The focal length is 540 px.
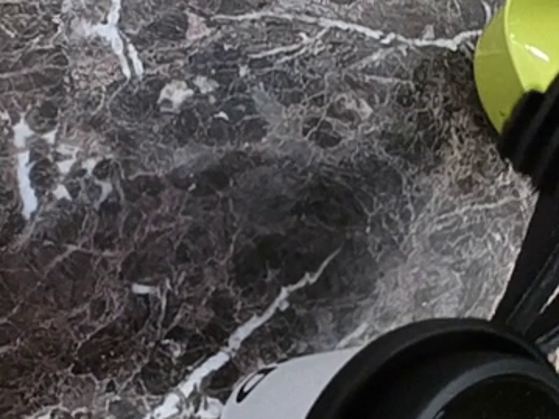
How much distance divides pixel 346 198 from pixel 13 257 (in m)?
0.146

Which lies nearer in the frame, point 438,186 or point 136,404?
point 136,404

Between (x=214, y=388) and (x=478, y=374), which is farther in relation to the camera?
(x=214, y=388)

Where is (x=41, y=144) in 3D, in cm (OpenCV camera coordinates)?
(-9.4, -2.6, 19.6)

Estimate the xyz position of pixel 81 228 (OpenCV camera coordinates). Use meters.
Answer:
(-0.076, 0.007, 0.196)

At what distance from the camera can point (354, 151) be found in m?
0.251

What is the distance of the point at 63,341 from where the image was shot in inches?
7.26

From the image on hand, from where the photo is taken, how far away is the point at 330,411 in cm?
10.5

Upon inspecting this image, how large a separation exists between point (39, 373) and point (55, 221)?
0.057m

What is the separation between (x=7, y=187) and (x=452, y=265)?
0.208 metres

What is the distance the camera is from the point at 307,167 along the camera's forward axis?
23.9 centimetres

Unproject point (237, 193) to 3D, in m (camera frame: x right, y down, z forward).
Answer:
(-0.018, -0.006, 0.224)

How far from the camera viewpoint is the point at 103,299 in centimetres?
19.4

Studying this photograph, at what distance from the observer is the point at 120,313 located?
195mm

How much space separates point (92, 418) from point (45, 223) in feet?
0.244

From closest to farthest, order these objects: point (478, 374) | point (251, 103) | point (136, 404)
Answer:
point (478, 374) → point (136, 404) → point (251, 103)

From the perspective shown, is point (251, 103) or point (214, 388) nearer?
point (214, 388)

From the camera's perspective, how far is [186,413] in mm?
195

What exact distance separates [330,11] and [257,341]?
0.554 ft

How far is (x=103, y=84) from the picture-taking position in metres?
0.211

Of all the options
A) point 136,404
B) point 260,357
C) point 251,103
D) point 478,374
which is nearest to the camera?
point 478,374

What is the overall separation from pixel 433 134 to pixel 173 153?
0.453 ft

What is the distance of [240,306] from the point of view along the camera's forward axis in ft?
0.700
